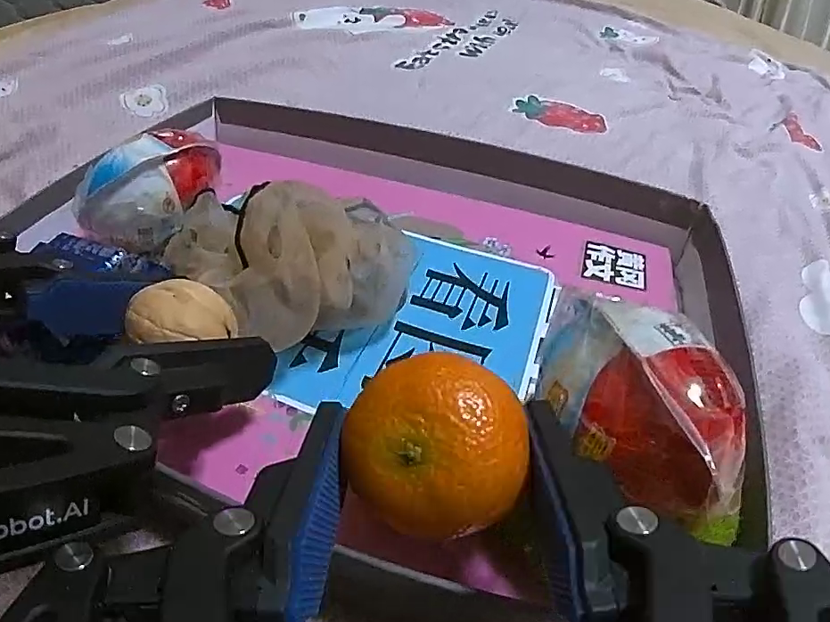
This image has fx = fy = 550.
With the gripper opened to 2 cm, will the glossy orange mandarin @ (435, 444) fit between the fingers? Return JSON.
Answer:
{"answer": false}
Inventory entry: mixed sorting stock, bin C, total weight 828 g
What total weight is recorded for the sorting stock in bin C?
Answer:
The recorded total weight is 828 g.
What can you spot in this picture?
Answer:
Mandarin, walnut, beige scrunchie, two red-and-white wrapped capsules, dark blue packet, blue-and-pink printed cover, shallow box, robot grippers, patterned cloth
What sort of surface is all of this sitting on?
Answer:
A pink cloth with a strawberry print
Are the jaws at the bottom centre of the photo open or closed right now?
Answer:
Partly open, gripping a mandarin
